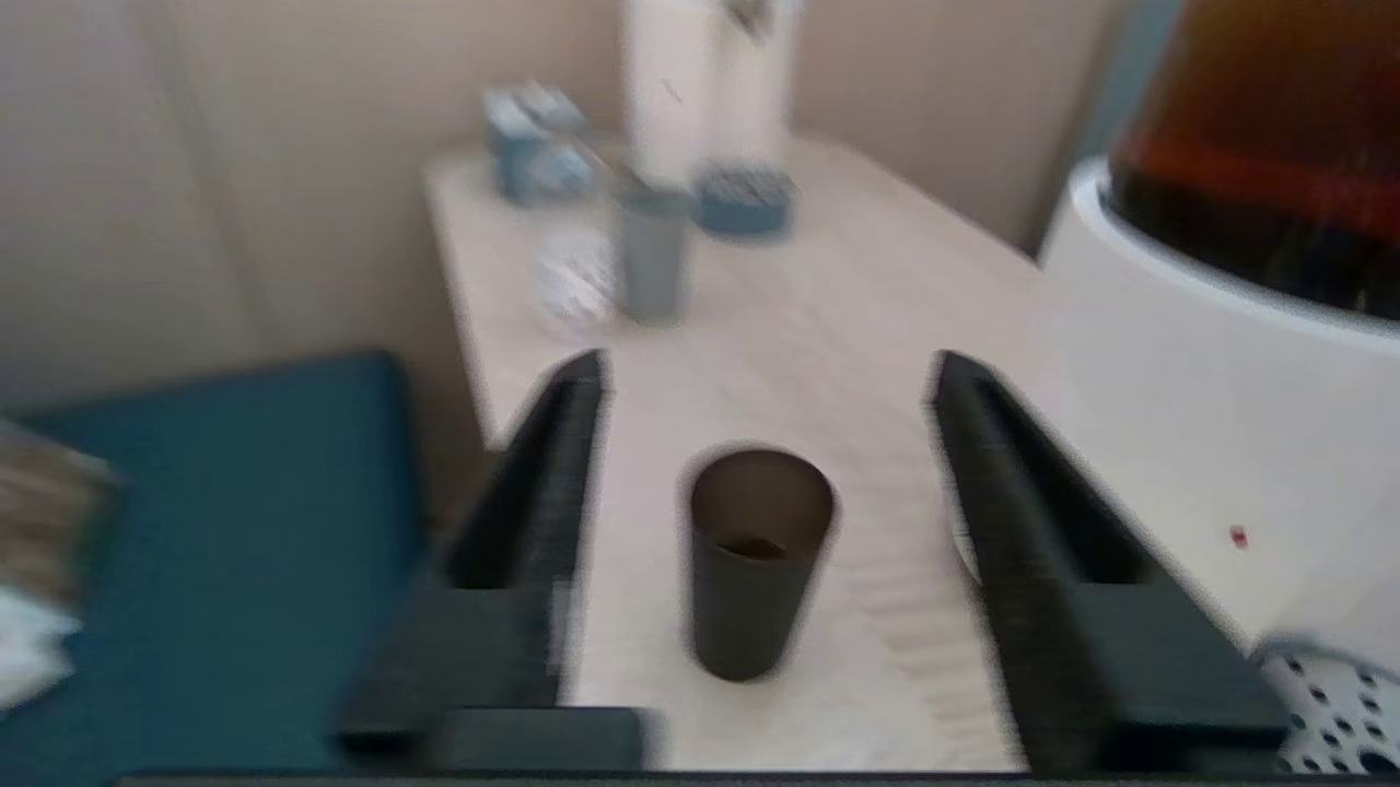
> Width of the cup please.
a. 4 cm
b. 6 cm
b.
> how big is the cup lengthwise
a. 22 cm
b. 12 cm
b.
